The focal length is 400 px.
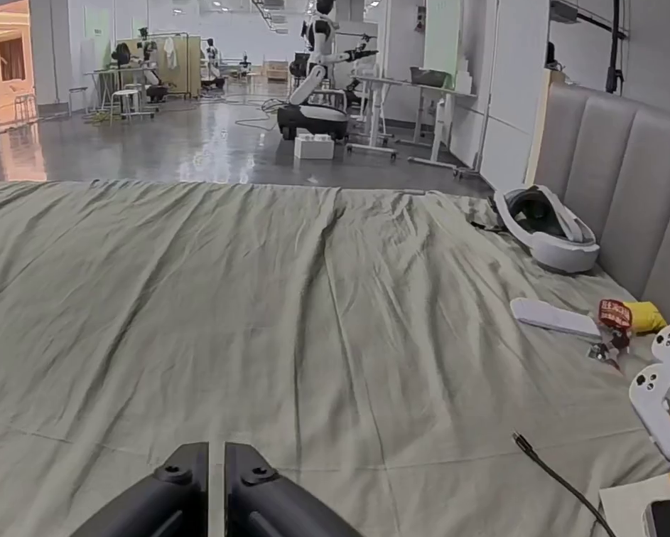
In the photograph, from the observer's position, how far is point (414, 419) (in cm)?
37.5

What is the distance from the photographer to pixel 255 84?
600.9 cm

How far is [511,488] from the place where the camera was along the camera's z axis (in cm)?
31.6

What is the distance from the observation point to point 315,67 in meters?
3.701

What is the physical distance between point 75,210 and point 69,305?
0.377 meters

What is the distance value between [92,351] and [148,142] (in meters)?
3.980

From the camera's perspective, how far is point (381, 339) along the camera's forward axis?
47.8cm

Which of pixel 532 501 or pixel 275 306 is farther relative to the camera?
pixel 275 306

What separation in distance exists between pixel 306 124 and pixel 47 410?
379.9cm

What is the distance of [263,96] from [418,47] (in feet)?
8.199

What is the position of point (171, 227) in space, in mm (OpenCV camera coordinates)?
(-286, -74, 672)

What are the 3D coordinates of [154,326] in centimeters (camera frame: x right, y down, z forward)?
(-20.4, 6.7, 42.6)

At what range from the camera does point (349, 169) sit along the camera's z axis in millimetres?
3223

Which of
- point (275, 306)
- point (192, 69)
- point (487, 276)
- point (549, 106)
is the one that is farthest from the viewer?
point (192, 69)

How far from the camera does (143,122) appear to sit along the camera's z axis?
181.31 inches

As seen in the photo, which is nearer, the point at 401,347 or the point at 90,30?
the point at 401,347

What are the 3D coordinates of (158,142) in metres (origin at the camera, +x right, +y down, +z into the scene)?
(-1.747, -1.326, 3.744)

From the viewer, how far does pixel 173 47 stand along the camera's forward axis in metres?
5.656

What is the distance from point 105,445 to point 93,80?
7.307m

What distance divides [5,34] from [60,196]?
7.466 m

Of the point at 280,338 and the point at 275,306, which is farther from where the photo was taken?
the point at 275,306

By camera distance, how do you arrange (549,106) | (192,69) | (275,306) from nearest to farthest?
(275,306) → (549,106) → (192,69)

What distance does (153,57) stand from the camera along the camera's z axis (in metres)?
5.675
